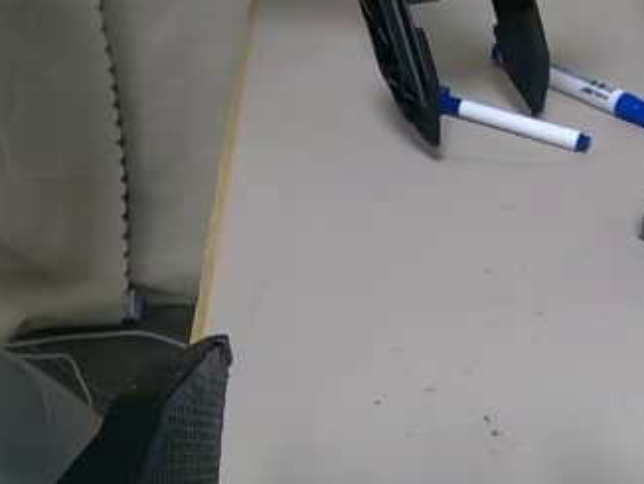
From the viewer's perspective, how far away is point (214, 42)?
1.230 meters

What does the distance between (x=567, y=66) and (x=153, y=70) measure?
0.882m

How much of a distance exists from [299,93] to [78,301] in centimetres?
109.0

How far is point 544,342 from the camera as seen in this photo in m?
0.259

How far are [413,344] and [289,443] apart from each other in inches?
2.33

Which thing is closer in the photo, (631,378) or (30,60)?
(631,378)

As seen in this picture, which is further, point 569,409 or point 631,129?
point 631,129

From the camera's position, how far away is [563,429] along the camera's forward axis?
226mm

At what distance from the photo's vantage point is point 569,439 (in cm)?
22.2

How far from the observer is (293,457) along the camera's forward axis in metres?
0.217

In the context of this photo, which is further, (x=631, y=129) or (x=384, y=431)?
(x=631, y=129)

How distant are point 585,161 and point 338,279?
160 millimetres

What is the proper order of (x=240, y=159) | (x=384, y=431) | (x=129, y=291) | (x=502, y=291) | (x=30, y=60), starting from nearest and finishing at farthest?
(x=384, y=431), (x=502, y=291), (x=240, y=159), (x=30, y=60), (x=129, y=291)

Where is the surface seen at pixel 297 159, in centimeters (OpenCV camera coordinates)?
(-1.1, -3.8, 37.0)

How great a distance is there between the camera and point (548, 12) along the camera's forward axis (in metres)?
0.569

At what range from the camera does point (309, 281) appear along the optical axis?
288 millimetres

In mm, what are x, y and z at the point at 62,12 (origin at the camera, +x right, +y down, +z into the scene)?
(-368, -325, 1178)

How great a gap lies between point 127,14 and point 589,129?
942 millimetres

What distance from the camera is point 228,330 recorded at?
0.863 ft

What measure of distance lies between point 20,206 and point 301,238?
111.7cm

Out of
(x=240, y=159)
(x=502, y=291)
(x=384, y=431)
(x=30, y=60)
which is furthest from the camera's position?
(x=30, y=60)

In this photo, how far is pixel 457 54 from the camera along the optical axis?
505mm

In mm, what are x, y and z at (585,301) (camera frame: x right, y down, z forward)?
(98, 22, 280)
